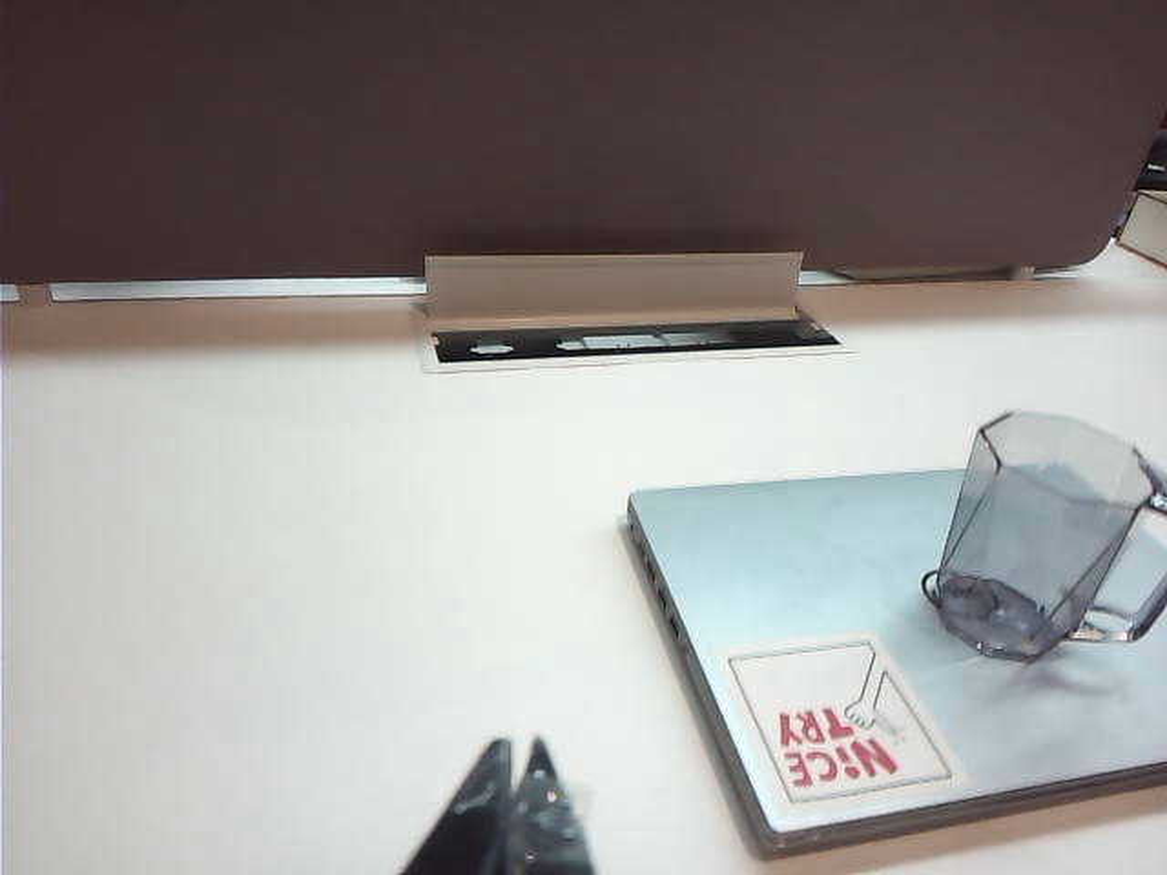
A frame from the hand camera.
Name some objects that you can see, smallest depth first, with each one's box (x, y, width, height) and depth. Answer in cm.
clear plastic mug: [923, 412, 244, 248], 38.0 cm
silver laptop: [629, 470, 538, 383], 38.6 cm

